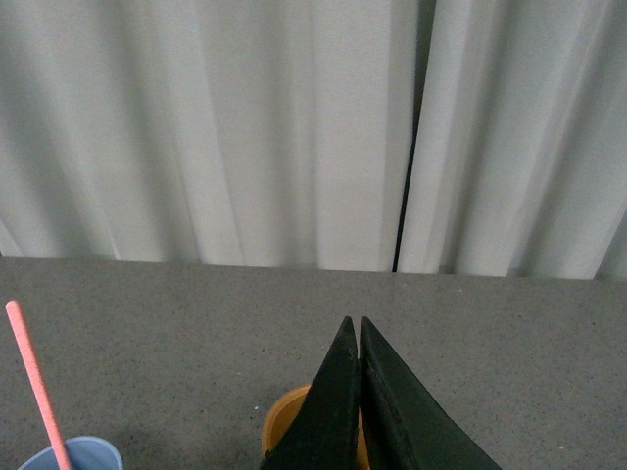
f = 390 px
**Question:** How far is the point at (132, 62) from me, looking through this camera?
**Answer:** I'd say 493mm.

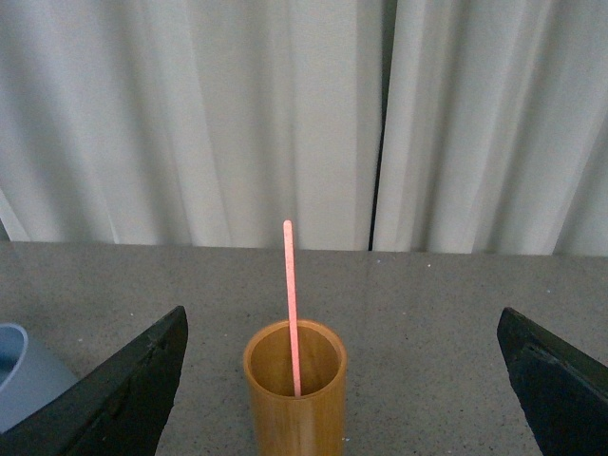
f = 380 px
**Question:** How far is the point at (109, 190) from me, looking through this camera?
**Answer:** I'd say 624mm.

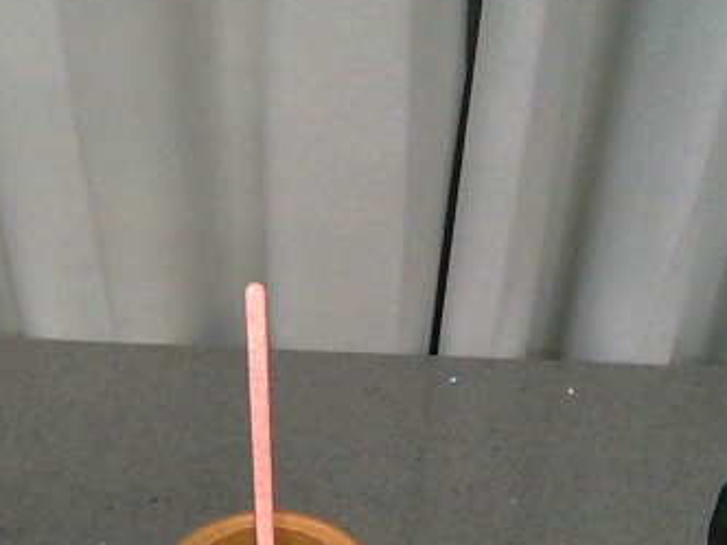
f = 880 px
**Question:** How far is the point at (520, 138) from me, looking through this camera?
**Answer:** I'd say 573mm.

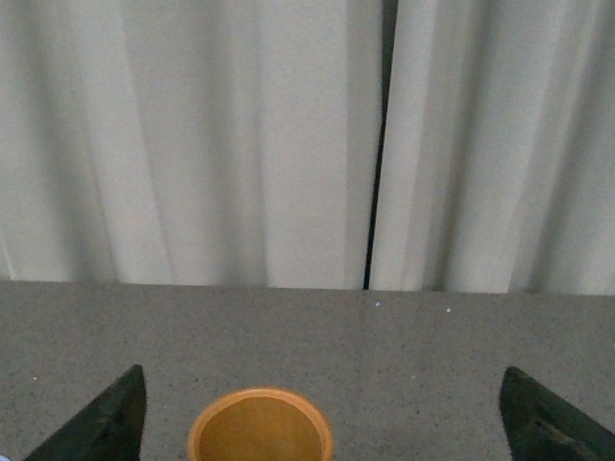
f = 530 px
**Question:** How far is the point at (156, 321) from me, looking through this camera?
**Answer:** I'd say 579mm.

